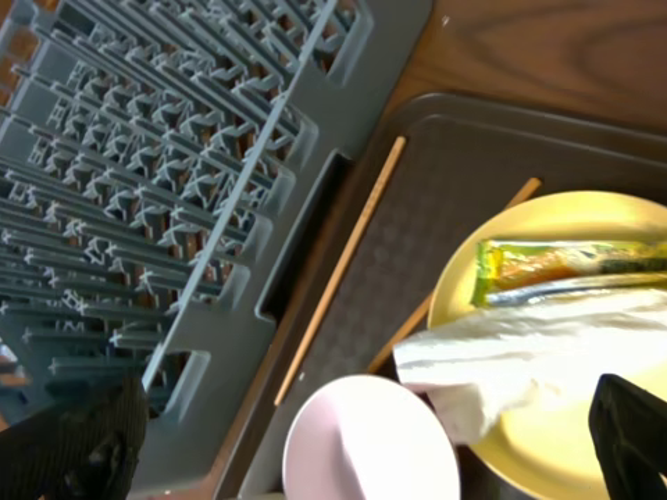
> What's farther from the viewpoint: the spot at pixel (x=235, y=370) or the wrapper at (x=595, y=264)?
the spot at pixel (x=235, y=370)
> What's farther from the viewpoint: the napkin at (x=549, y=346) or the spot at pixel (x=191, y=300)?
the spot at pixel (x=191, y=300)
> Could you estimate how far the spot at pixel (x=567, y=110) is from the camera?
approximately 0.307 m
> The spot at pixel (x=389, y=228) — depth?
approximately 0.356 m
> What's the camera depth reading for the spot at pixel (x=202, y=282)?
approximately 0.322 m
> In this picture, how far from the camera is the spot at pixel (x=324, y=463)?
approximately 0.320 m
